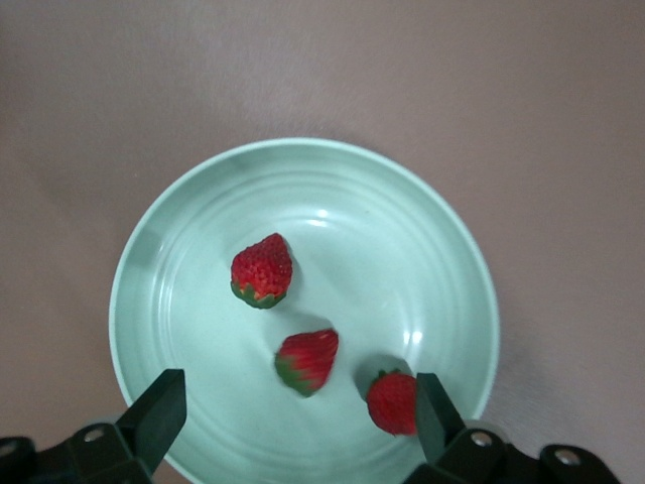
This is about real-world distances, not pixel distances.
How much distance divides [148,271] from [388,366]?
5.61 inches

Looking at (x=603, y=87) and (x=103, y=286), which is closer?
(x=603, y=87)

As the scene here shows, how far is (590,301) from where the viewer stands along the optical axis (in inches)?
8.42

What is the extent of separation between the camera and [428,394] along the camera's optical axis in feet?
0.431

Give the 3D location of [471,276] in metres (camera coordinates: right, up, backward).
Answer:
(0.074, -0.015, -0.198)

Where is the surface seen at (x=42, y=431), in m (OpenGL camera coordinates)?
(-0.177, -0.115, -0.242)

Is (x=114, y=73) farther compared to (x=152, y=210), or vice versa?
(x=114, y=73)

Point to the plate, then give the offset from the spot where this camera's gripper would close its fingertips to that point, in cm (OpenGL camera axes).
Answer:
(303, 171), offset (-0.1, 10.1, -4.0)

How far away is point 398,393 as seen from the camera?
19.9cm

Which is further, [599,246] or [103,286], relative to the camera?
[103,286]

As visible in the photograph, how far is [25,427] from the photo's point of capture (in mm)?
243

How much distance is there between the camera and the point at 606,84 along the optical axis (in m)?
0.203

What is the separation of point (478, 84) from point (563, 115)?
48mm

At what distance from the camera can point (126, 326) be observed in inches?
8.30

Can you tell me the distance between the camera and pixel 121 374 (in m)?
0.206

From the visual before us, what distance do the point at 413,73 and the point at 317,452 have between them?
217 mm

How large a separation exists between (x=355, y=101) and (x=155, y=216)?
0.122 metres

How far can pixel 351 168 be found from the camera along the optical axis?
20.1cm
